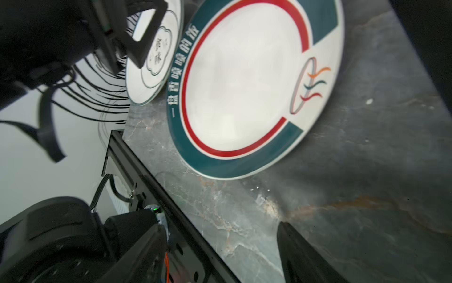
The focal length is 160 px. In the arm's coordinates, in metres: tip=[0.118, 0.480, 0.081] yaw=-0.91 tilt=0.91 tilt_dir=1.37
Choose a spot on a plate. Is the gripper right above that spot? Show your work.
Plate: pixel (256, 61)
Going straight down, the gripper lands at: (267, 212)
Error right in the image ≈ 0.000 m
Error up in the image ≈ 0.134 m
Image right, in the arm's axes = (cos(yaw), sin(yaw)) = (cos(-0.91), sin(-0.91)) = (0.614, -0.790)
Image up, in the arm's axes = (-sin(yaw), cos(yaw)) = (0.790, 0.614)
Move = error right × image right + error up × image up = 0.000 × (0.614, -0.790) + 0.134 × (0.790, 0.614) = (0.106, 0.082) m
Target = tip + move = (0.118, 0.480) + (0.106, 0.082) = (0.224, 0.562) m
Length of the move = √(0.106² + 0.082²) = 0.134 m
Lined up (within 0.02 m)? 0.134 ≥ 0.02, so no
